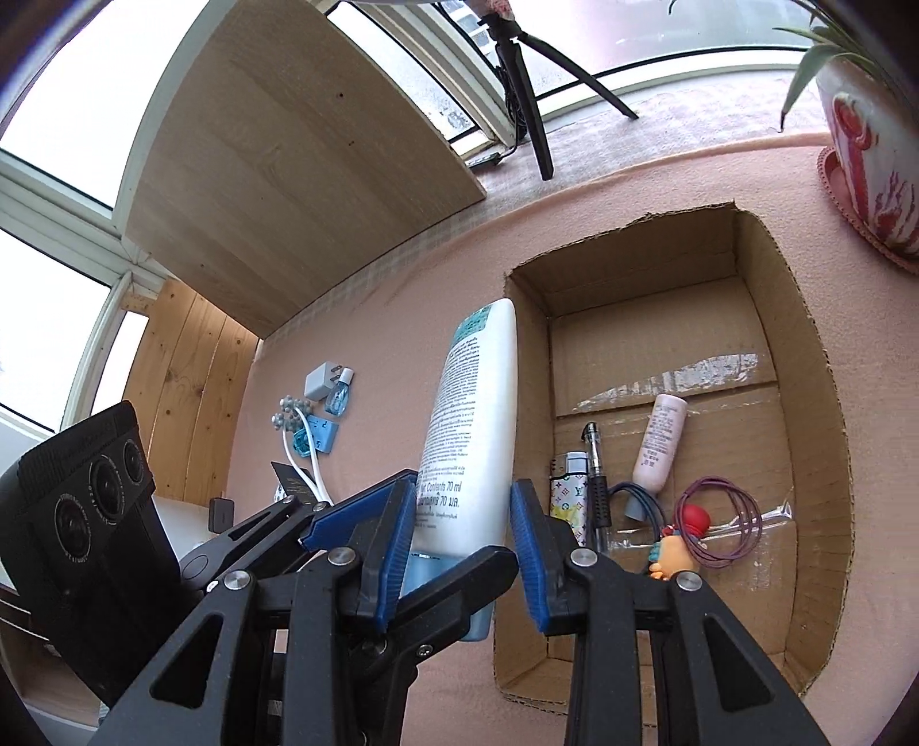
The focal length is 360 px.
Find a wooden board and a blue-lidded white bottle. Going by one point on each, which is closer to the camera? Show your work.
Wooden board: pixel (288, 167), depth: about 33.3 cm
Blue-lidded white bottle: pixel (467, 459), depth: about 11.8 cm
Depths: 11.8 < 33.3
Closer to the camera: blue-lidded white bottle
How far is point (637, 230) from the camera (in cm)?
17.3
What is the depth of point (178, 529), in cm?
49.2
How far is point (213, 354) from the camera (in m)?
0.611
